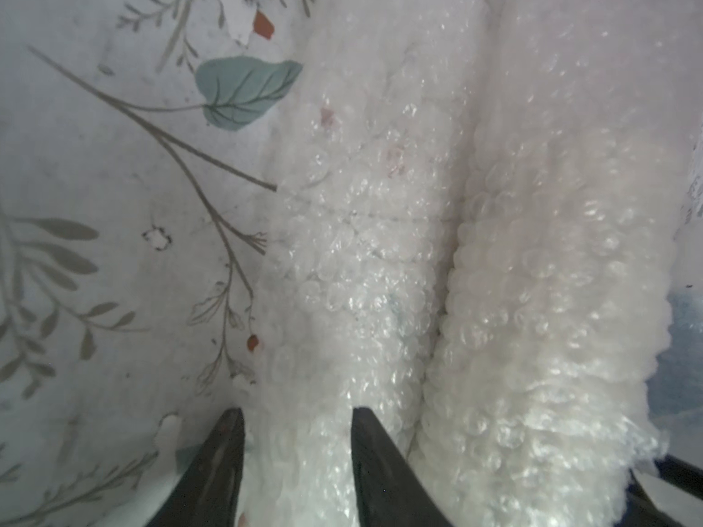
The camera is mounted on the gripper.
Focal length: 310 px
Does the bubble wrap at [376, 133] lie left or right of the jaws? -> right
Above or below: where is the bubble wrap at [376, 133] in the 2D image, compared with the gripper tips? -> above
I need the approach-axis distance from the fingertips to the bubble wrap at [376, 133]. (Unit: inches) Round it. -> approx. 2 in
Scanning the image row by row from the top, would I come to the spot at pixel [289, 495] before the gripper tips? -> no
